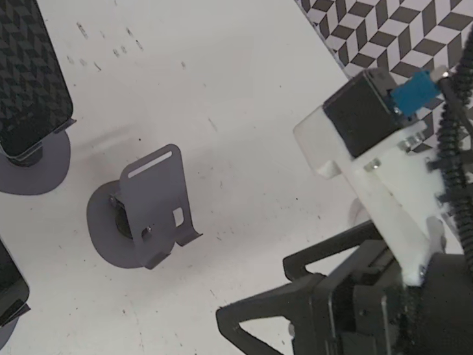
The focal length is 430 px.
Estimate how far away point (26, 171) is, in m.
0.398
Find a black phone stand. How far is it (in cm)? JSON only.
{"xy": [32, 177], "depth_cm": 39.7}
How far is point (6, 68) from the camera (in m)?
0.309
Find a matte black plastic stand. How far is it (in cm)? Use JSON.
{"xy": [139, 220], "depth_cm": 34.4}
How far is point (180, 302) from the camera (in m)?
0.395
